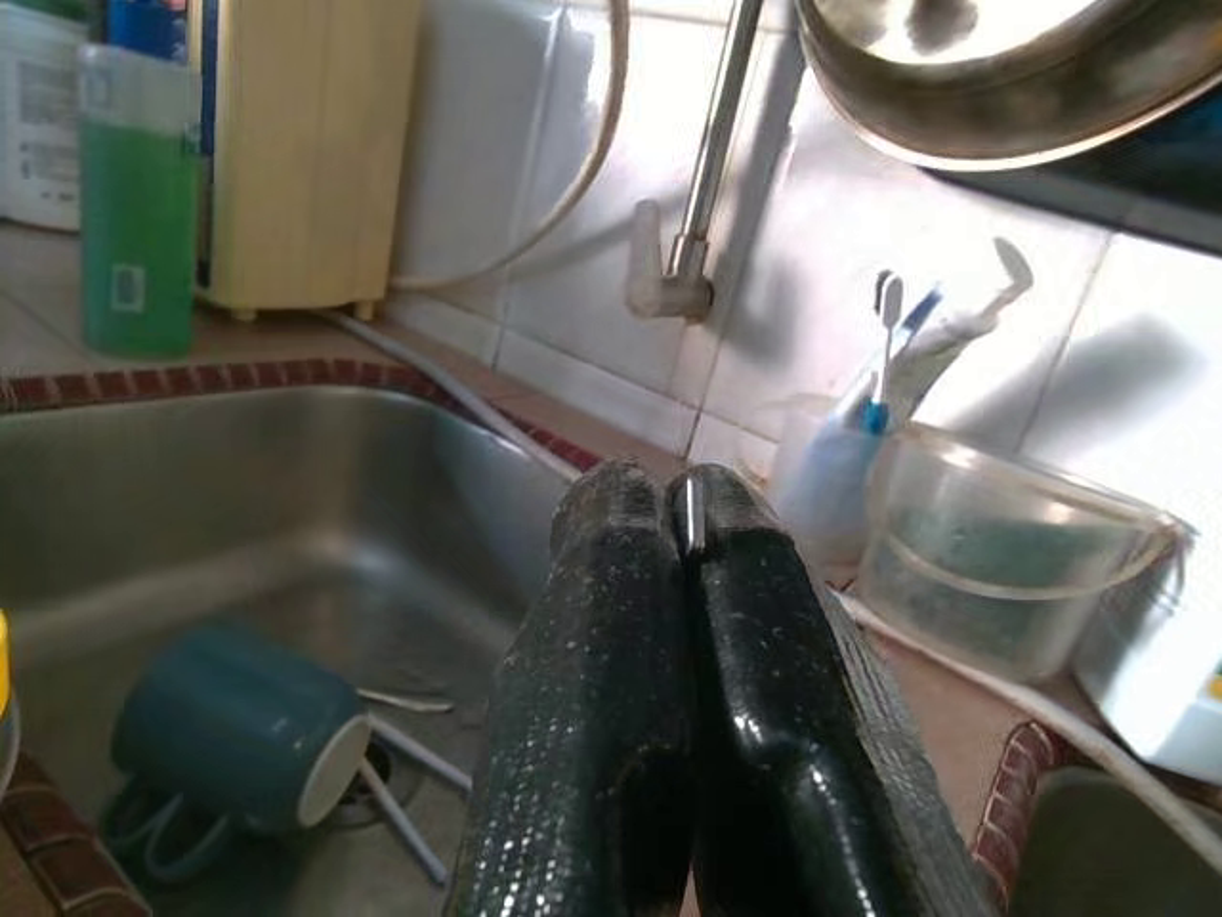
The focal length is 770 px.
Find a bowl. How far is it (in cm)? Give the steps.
Pixel: (995, 558)
Endpoints: (971, 664), (1044, 469)
Size in the image = √((1044 - 971)² + (664 - 469)²) = 208 px
Real size ≈ 9.5 cm
Distance from the camera = focal length × real size / size in the image = 770 × 9.5 / 208 = 35.2 cm
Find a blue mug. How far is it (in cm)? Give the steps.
Pixel: (235, 736)
Endpoints: (121, 710), (321, 817)
Size in the image = √((321 - 121)² + (817 - 710)²) = 227 px
Real size ≈ 10.9 cm
Distance from the camera = focal length × real size / size in the image = 770 × 10.9 / 227 = 37.0 cm
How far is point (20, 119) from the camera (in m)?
0.673
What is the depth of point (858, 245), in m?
0.470
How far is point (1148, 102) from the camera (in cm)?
32.9
